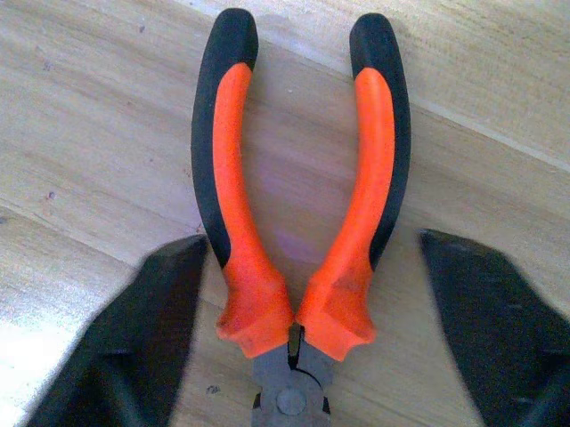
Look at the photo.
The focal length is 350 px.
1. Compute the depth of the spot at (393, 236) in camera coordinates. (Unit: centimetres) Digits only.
10.7
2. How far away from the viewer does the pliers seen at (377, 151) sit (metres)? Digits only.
0.094
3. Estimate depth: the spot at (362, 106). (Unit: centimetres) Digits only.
9.8
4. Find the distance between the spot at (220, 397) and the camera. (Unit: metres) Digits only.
0.110
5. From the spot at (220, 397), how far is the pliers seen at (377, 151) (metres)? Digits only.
0.089
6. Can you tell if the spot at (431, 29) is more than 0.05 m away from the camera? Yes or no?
yes
